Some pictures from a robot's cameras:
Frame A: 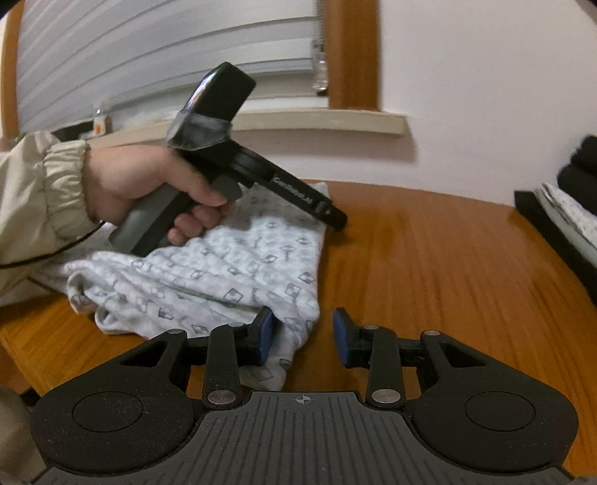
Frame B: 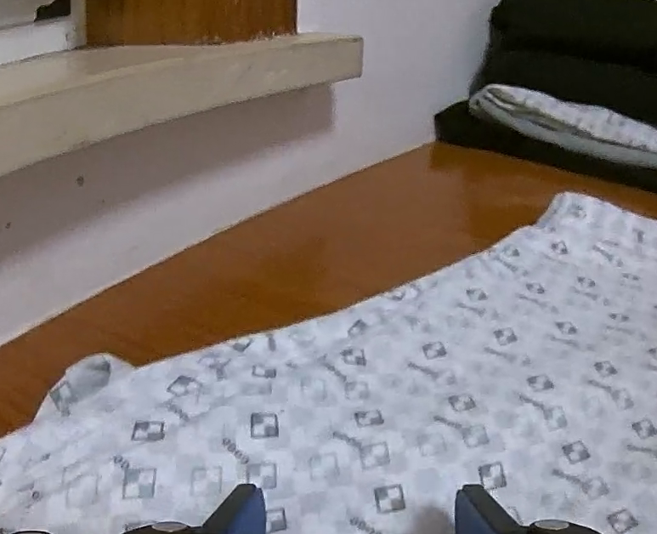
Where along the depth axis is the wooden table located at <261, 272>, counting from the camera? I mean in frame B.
Its depth is about 0.33 meters.

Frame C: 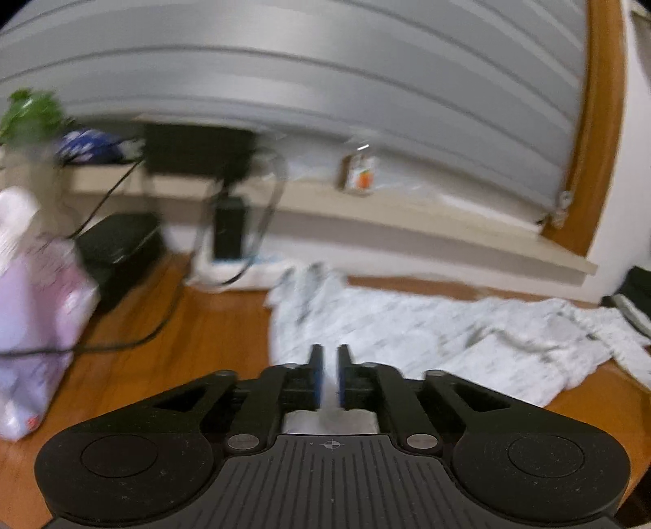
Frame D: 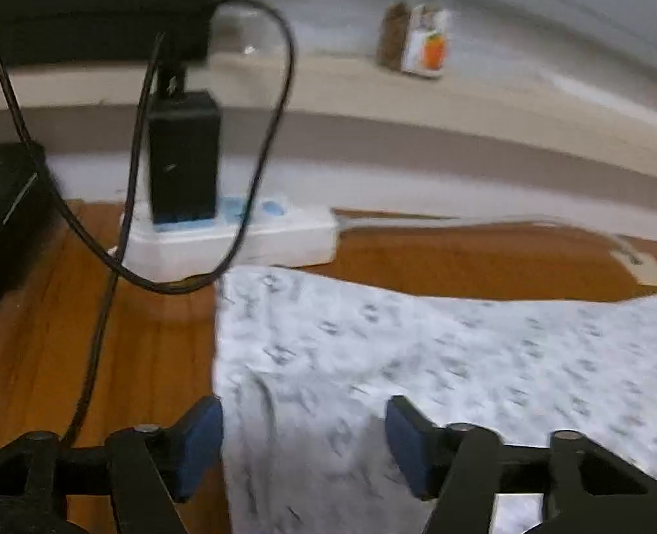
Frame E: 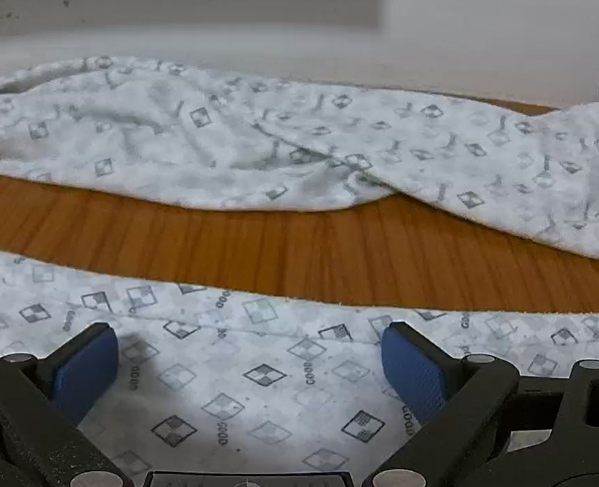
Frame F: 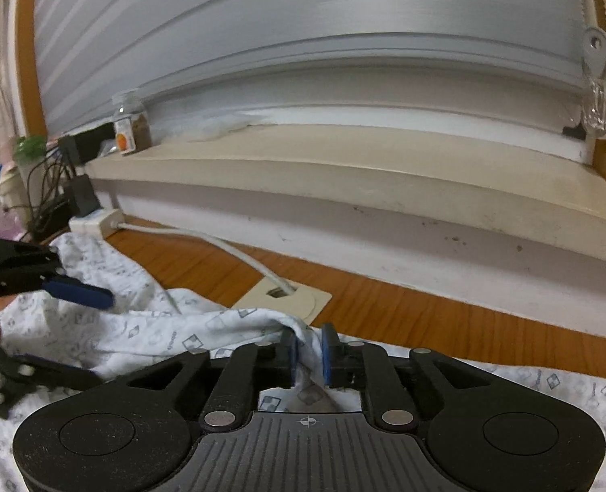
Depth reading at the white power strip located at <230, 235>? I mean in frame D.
About 0.26 meters.

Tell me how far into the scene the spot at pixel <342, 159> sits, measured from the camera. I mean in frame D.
Estimated at 0.34 meters.

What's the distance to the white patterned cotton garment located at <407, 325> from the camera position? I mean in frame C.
The white patterned cotton garment located at <407, 325> sits about 0.30 meters away.

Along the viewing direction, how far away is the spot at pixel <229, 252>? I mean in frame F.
Its depth is about 0.30 meters.

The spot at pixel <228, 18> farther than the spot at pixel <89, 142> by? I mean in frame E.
Looks like 0.07 meters.

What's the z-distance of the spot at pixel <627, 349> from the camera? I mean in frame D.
The camera is 0.25 meters from the spot at pixel <627, 349>.

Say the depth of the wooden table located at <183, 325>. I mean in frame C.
Looks like 0.24 meters.

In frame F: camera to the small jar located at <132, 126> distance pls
Approximately 0.32 meters.

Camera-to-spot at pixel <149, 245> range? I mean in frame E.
Approximately 0.19 meters.

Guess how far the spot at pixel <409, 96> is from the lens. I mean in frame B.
0.53 meters.

